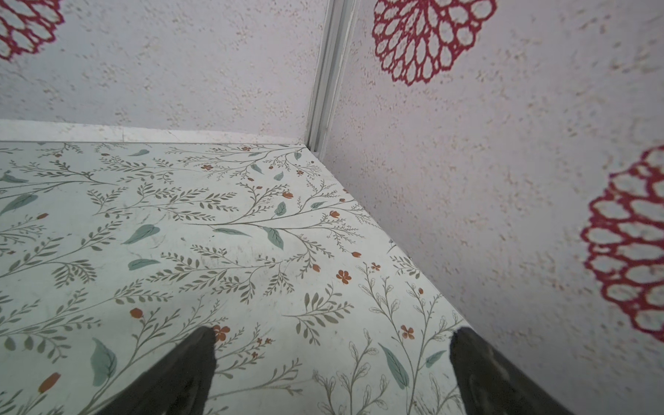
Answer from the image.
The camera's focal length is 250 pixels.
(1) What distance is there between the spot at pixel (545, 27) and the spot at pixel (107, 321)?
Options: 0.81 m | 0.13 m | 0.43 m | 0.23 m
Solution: 0.43 m
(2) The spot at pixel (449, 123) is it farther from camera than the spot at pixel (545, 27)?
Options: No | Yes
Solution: Yes
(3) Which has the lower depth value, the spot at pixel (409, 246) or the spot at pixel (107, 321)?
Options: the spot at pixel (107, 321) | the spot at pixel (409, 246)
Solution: the spot at pixel (107, 321)
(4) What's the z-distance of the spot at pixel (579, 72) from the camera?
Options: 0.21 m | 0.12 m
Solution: 0.21 m
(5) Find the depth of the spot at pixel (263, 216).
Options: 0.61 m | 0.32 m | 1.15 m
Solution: 0.32 m
